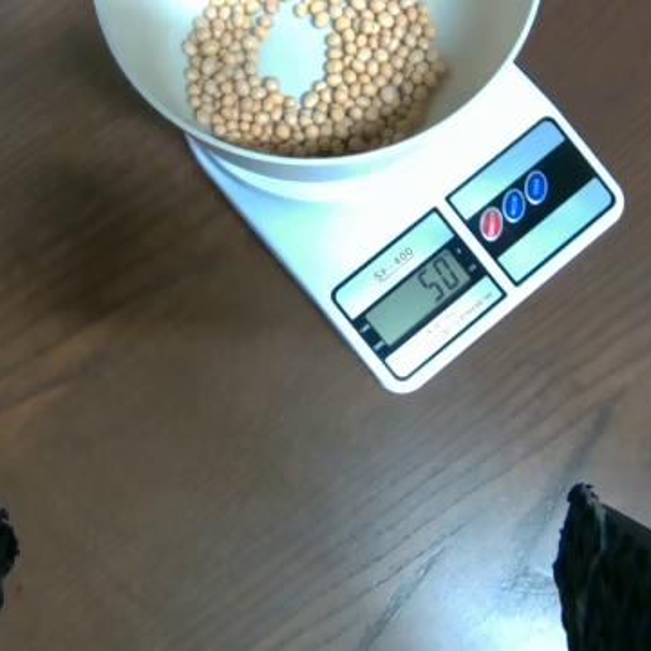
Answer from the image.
Tell me which way, left or right, the TCP should go for the white bowl at pixel [141, 47].

Left, I think.

The digital scale at pixel [418, 245] - right of the hand or not? (Y/N)

Y

Find the depth of the digital scale at pixel [418, 245].

It's roughly 11.3 inches from the lens.

wrist cam: the white bowl at pixel [141, 47] above or below the jaws' center line, how far

Looks like 2.7 inches up.

Depth estimate for the white bowl at pixel [141, 47], please.

Looks like 9.5 inches.

